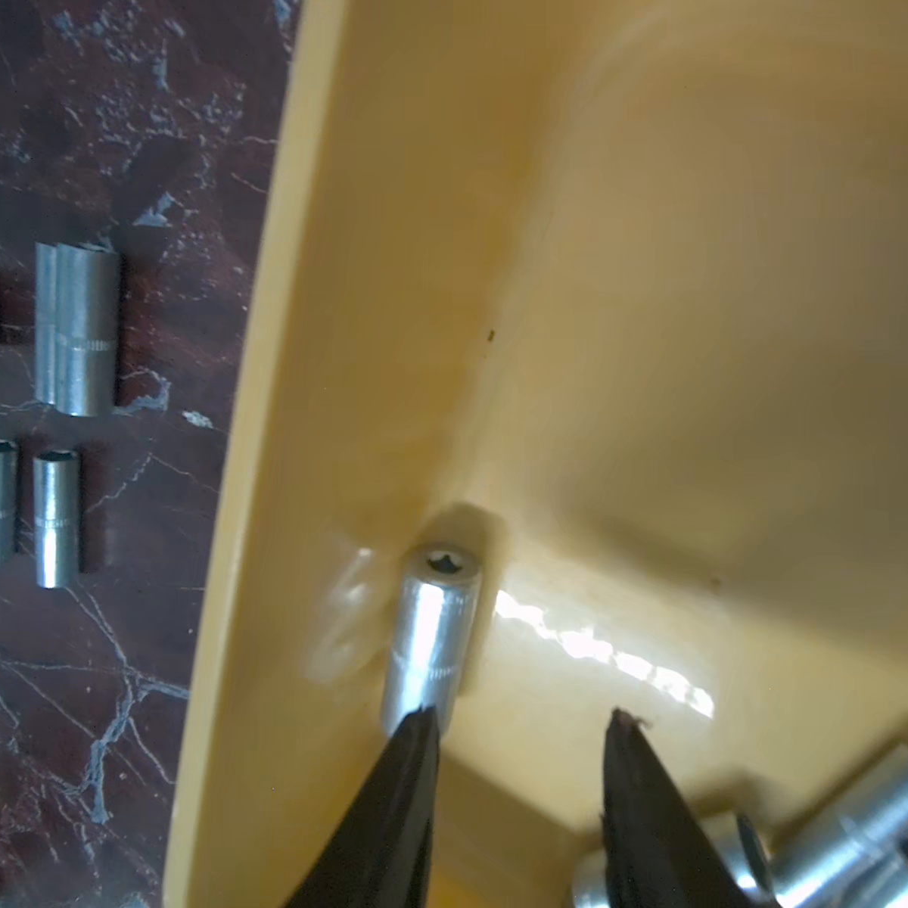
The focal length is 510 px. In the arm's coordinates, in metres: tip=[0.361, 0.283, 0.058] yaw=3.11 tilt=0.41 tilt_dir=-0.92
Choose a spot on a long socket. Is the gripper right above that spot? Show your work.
Long socket: at (54, 464)
Going straight down, the gripper lands at: (558, 630)
Gap right in the picture: about -0.170 m
Gap up in the picture: about 0.032 m
Picture right, in the arm's axes = (cos(yaw), sin(yaw)) = (cos(3.11), sin(3.11)) = (-1.000, 0.032)
Picture up, in the arm's axes = (-sin(yaw), cos(yaw)) = (-0.032, -1.000)
Move = gap right * picture right + gap up * picture up = -0.170 * (-1.000, 0.032) + 0.032 * (-0.032, -1.000) = (0.169, -0.037) m
Goal = tip + move = (0.361, 0.283) + (0.169, -0.037) = (0.530, 0.246) m
Length of the move = sqrt(0.169^2 + (-0.037)^2) = 0.173 m
Lined up (within 0.02 m)? 0.173 >= 0.02, so no
